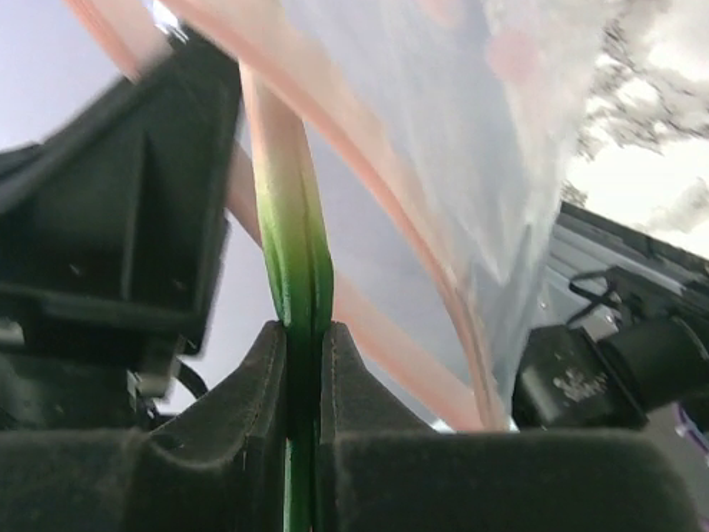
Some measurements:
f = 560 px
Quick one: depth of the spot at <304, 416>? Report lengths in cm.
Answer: ~12.2 cm.
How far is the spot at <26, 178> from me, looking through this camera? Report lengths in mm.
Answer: ~148 mm.
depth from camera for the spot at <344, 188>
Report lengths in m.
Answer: ~0.636 m.
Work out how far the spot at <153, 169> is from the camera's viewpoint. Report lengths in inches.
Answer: ~6.0 in.
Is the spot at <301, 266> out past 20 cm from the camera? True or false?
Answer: False.
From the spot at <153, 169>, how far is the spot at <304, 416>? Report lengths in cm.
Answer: ~7.9 cm.
